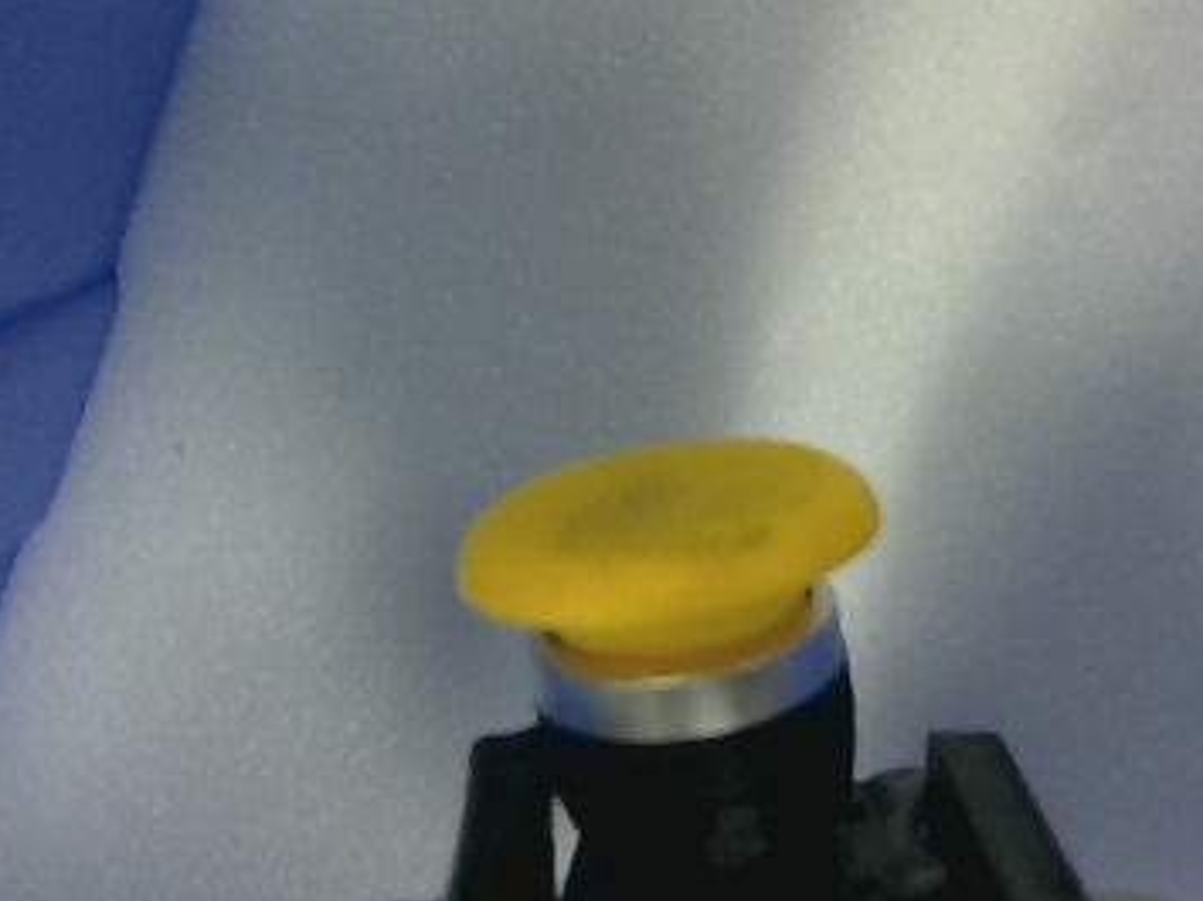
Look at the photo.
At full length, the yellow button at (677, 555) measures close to 4 cm.
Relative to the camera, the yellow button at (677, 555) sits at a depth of 15 cm.
